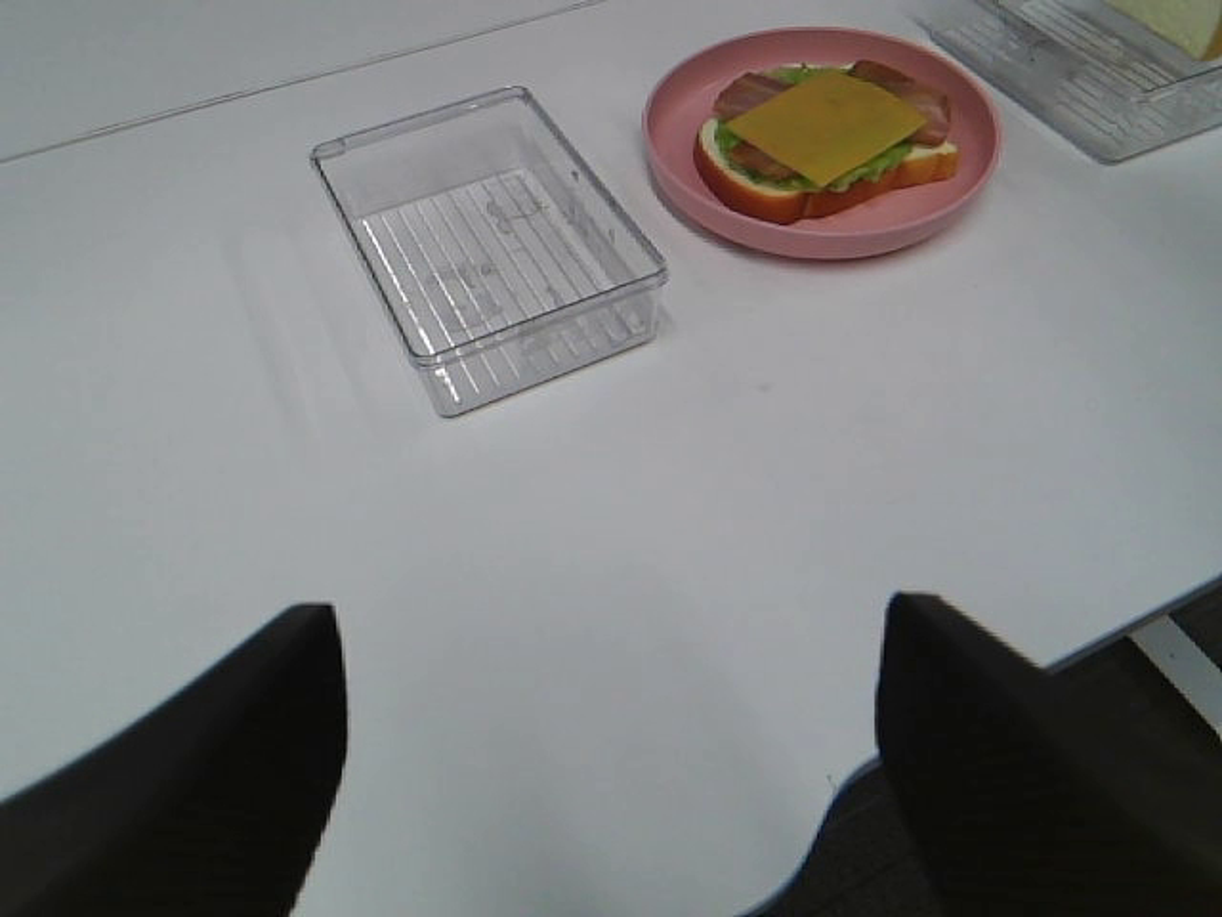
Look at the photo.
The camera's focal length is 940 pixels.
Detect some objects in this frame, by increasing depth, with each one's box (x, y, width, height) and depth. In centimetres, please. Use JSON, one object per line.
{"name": "bread slice", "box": [693, 118, 266, 106], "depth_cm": 54.1}
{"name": "sandwich", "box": [693, 61, 266, 163], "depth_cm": 54.6}
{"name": "bacon slice", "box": [726, 141, 72, 39], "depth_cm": 54.8}
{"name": "yellow cheese slice", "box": [726, 69, 198, 116], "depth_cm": 55.6}
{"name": "green lettuce", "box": [714, 65, 199, 128], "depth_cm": 56.2}
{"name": "bacon slice", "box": [848, 59, 103, 86], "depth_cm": 57.0}
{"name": "bacon slice", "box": [712, 73, 78, 47], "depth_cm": 58.1}
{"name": "pink plate", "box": [643, 27, 358, 233], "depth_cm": 61.1}

